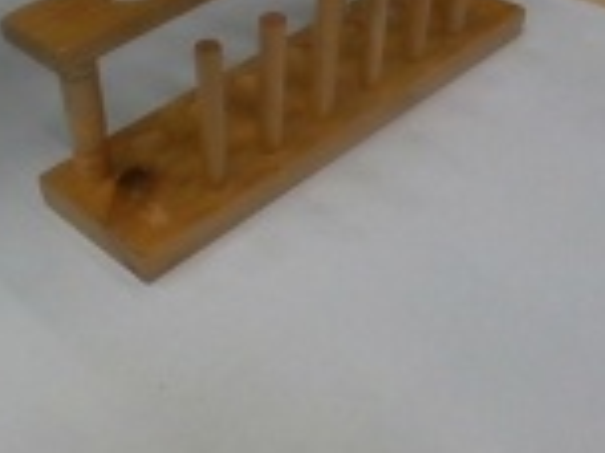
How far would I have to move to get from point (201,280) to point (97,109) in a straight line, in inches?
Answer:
~3 in
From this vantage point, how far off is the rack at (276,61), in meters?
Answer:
0.32 m or so.
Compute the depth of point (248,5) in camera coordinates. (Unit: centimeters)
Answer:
47 cm, roughly.
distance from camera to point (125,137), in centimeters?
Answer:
I'd say 35 cm.
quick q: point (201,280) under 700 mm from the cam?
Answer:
yep
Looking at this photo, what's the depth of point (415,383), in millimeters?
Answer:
Approximately 282 mm.
